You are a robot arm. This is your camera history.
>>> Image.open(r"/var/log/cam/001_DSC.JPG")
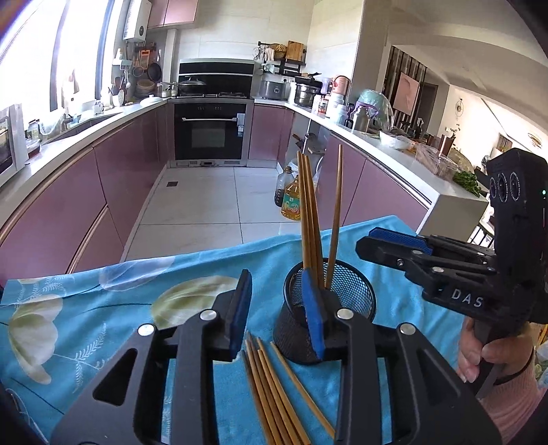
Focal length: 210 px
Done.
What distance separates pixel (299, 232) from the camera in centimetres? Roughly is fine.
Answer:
157
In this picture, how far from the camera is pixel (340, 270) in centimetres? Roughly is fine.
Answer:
21
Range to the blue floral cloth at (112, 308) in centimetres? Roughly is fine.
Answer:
20
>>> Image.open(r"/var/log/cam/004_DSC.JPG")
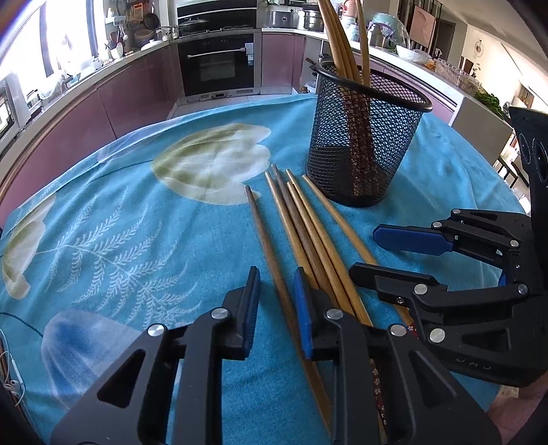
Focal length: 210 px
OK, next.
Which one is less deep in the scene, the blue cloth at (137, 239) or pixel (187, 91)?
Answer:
blue cloth at (137, 239)
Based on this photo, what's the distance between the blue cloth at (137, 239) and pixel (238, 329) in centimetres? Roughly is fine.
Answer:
12
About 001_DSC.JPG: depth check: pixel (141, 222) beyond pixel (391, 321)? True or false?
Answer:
true
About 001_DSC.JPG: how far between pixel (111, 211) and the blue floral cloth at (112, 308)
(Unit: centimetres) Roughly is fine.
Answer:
96
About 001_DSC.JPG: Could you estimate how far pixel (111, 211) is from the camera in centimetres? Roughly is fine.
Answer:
87
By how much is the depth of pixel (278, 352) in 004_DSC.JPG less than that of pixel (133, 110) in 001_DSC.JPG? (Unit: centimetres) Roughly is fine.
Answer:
97
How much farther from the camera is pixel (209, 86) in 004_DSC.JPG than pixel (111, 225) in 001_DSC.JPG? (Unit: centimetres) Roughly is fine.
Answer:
97
